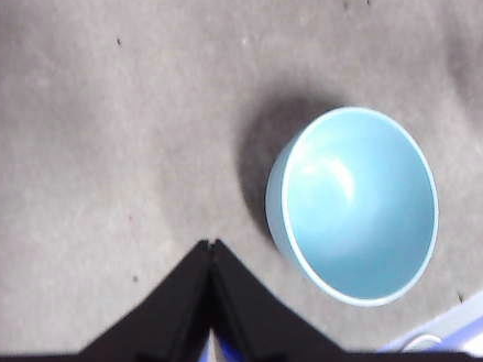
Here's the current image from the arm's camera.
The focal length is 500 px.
How far is the bowl at (x=351, y=204) from me, looking through this camera? Answer: 37.3 cm
To grab the bowl at (x=351, y=204), do I steer left or right? Answer: Right
